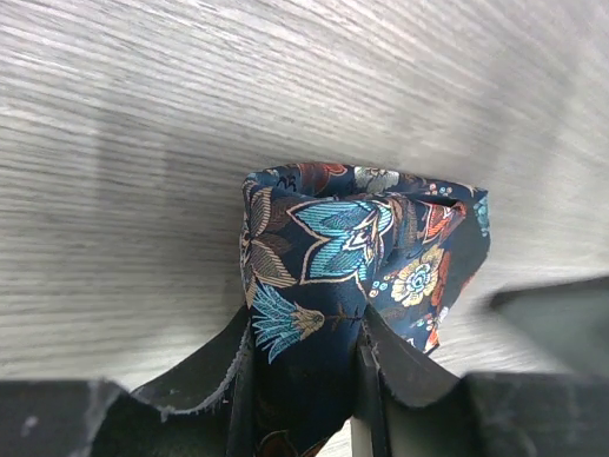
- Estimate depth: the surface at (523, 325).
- 0.155 m.
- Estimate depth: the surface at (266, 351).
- 0.109 m.
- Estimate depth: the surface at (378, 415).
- 0.081 m.
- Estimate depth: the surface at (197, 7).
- 0.126 m.
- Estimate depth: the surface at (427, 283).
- 0.161 m.
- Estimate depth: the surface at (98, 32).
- 0.112 m.
